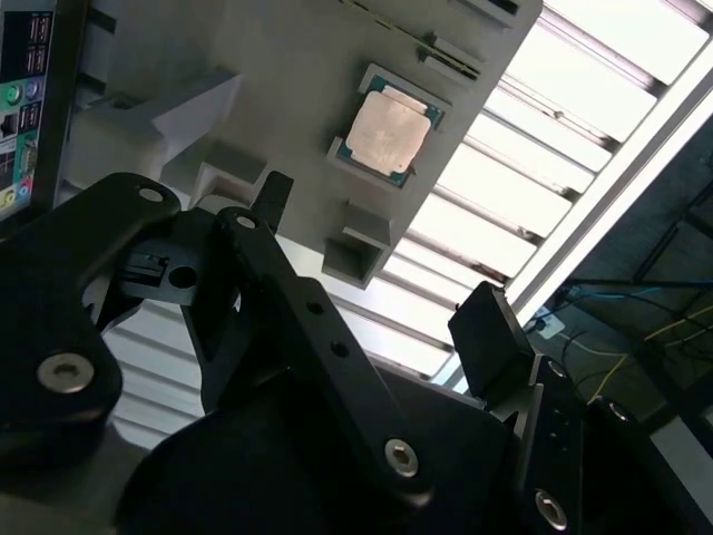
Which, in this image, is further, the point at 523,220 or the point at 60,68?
the point at 523,220

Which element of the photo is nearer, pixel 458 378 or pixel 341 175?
pixel 341 175

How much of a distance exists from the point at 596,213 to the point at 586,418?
0.827 ft

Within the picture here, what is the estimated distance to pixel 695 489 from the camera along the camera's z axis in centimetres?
141.3

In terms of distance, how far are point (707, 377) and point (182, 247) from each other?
6.070 ft

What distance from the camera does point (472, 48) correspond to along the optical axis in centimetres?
25.6

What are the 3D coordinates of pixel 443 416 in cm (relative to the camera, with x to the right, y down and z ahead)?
(1.8, 3.0, 8.7)

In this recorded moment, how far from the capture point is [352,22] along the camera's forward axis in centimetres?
25.2

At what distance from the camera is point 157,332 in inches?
15.09

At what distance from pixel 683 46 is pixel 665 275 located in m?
1.233

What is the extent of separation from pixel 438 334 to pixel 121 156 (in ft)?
0.937

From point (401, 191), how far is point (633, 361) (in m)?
1.499

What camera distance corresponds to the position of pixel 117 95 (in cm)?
27.7

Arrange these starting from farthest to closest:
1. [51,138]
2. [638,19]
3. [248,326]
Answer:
[51,138], [638,19], [248,326]

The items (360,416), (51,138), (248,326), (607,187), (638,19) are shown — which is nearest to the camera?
(360,416)

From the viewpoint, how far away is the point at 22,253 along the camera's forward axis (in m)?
0.068

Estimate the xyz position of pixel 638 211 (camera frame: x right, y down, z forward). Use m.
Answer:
(0.768, -0.146, 1.180)

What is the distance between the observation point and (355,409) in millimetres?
66

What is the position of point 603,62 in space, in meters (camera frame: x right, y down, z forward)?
(0.151, -0.123, 0.266)

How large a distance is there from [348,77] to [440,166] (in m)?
0.083

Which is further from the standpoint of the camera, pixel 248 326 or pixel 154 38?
pixel 154 38

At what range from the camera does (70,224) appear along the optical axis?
0.256ft

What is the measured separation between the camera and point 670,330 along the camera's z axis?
4.482 ft
